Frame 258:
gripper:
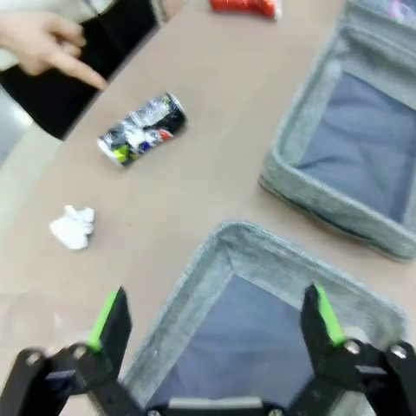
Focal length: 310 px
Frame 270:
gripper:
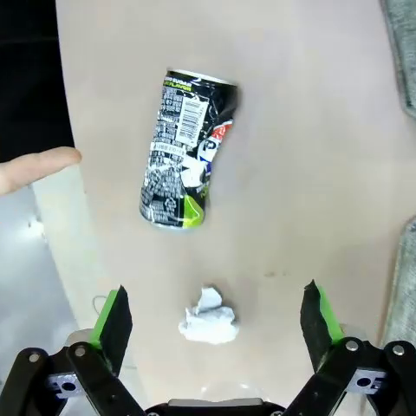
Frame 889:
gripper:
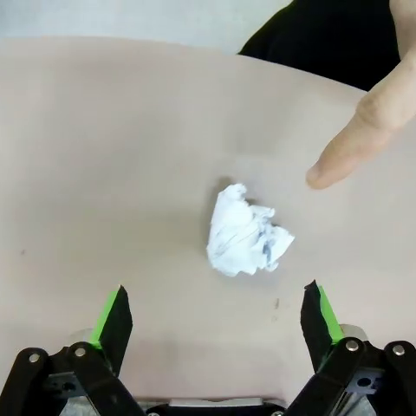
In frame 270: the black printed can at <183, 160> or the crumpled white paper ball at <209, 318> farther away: crumpled white paper ball
